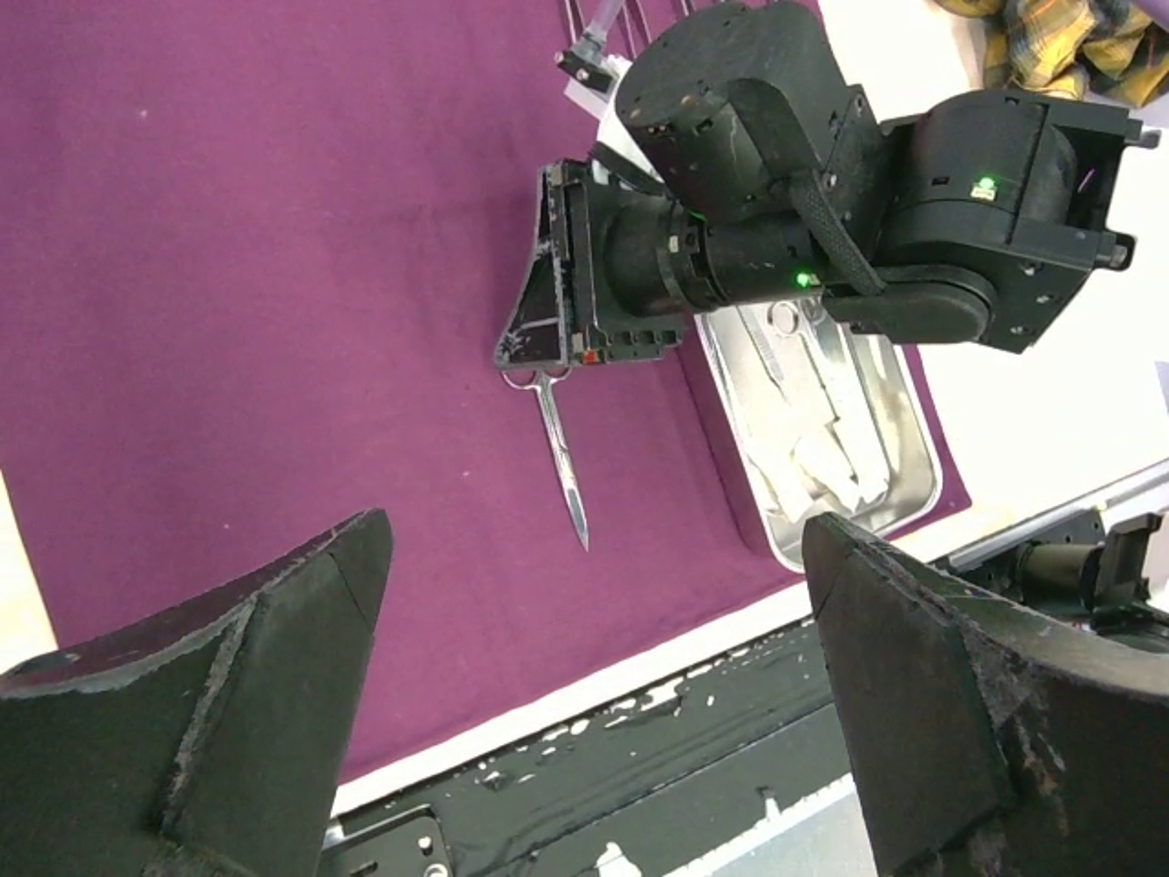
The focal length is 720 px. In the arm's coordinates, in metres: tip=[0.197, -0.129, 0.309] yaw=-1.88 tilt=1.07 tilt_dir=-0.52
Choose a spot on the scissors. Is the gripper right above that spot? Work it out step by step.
Scissors: pixel (558, 446)
Where the gripper would land: (429, 545)
Error right in the picture ~ 0.080 m
Error up in the picture ~ 0.064 m
Picture right, in the arm's axes = (cos(yaw), sin(yaw)) = (cos(-1.88), sin(-1.88)) = (-0.304, -0.953)
Picture up, in the arm's axes = (-sin(yaw), cos(yaw)) = (0.953, -0.304)
Move = error right * picture right + error up * picture up = 0.080 * (-0.304, -0.953) + 0.064 * (0.953, -0.304) = (0.037, -0.096) m
New position = tip + move = (0.197, -0.129) + (0.037, -0.096) = (0.234, -0.225) m
Distance to move = sqrt(0.037**2 + (-0.096)**2) = 0.103 m
Lined up (within 0.02 m)? 0.103 >= 0.02, so no
